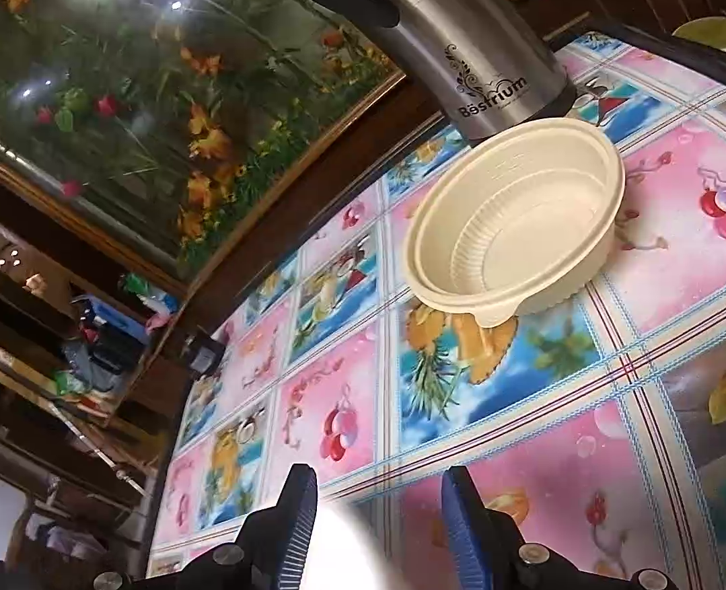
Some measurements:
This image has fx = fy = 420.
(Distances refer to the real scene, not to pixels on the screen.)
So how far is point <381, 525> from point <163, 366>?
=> They're about 1598 millimeters apart.
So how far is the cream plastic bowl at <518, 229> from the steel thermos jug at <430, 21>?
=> They're about 185 millimeters apart.
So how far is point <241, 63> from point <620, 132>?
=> They're about 1142 millimeters apart.
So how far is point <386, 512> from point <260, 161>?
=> They're about 1234 millimeters apart.
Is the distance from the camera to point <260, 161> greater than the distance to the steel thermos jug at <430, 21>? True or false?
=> True.
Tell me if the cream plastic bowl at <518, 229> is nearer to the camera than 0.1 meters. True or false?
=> False.
